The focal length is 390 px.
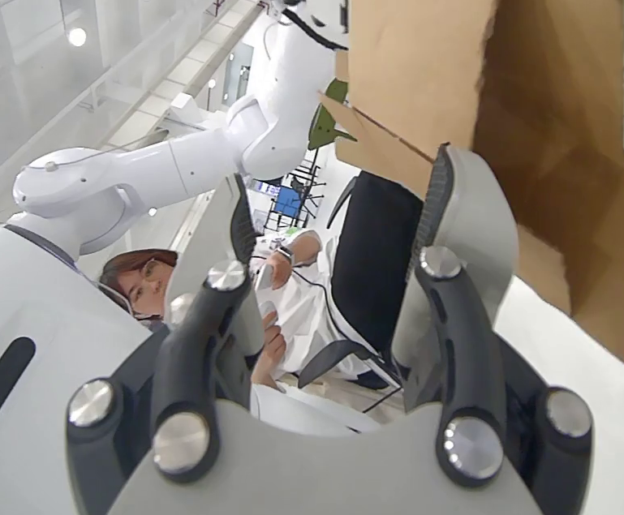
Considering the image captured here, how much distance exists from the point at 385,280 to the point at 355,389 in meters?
0.337

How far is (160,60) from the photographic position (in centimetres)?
567.8

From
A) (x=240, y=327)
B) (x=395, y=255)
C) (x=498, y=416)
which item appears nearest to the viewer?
(x=498, y=416)

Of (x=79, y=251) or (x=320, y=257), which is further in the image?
(x=320, y=257)

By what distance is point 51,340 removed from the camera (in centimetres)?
39.4

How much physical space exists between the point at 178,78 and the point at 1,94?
2.394 meters

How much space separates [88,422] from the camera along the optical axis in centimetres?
7.3

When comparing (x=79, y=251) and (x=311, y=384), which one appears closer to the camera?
(x=79, y=251)

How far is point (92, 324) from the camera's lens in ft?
1.413

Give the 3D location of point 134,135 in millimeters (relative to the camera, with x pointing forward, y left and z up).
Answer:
(5392, 2520, 1712)

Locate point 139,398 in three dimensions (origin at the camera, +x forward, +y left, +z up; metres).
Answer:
(0.079, 0.032, -0.025)

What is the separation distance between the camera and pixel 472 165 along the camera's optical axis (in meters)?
0.093

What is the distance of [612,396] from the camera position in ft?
0.703

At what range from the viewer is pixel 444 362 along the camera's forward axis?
74mm

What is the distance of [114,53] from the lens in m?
5.066

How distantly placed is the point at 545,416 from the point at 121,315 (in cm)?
48.0

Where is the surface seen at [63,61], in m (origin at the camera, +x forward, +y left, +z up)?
(4.443, 3.047, 2.345)

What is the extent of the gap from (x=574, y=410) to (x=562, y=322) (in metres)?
0.229

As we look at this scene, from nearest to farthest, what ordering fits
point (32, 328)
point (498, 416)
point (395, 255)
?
1. point (498, 416)
2. point (32, 328)
3. point (395, 255)

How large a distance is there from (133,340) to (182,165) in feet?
0.742

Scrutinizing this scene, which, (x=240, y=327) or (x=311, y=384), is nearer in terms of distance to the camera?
(x=240, y=327)

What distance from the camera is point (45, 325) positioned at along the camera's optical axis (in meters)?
0.393

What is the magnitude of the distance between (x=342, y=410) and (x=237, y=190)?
569 millimetres
